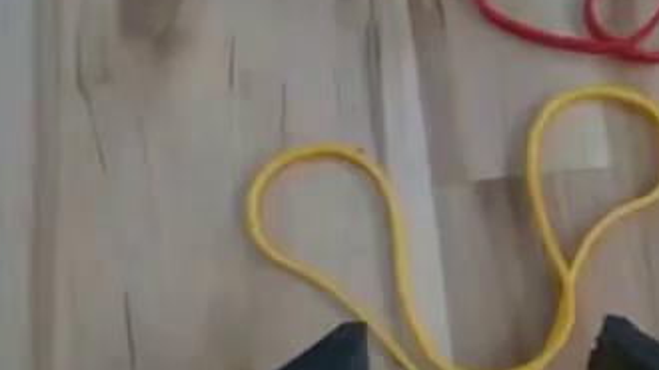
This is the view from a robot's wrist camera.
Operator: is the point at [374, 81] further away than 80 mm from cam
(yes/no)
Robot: Yes
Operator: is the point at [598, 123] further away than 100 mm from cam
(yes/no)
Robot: Yes
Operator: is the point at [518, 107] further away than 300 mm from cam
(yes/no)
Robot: No
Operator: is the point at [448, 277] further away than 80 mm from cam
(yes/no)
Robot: Yes
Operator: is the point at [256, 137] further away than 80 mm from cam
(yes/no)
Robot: Yes
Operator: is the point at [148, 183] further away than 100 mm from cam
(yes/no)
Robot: Yes
